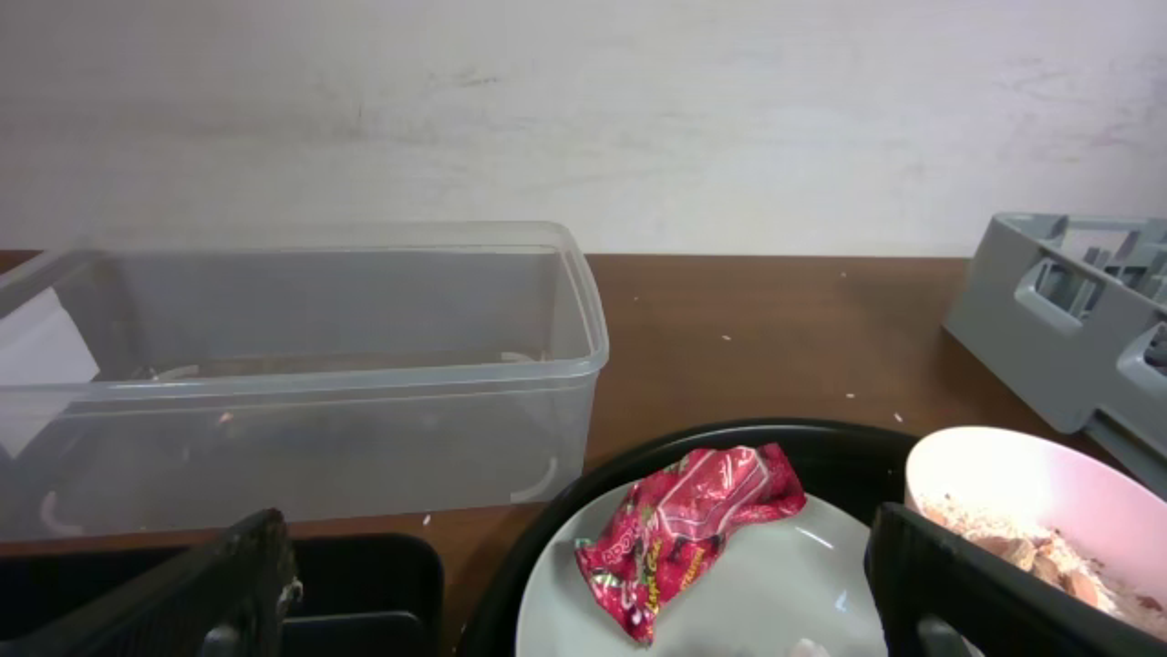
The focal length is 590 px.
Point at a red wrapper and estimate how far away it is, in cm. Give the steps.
Location: (732, 490)
Edges: (598, 602), (776, 445)
Apparent size = sqrt((776 - 598)^2 + (602 - 445)^2) = 237 px
Actual size: about 11.3 cm
Depth = focal length * actual size / apparent size = 590 * 11.3 / 237 = 28.1 cm
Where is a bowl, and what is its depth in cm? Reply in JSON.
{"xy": [1011, 473], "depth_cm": 30.5}
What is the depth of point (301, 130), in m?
0.534
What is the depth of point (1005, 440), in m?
0.305
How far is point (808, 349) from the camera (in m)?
0.478
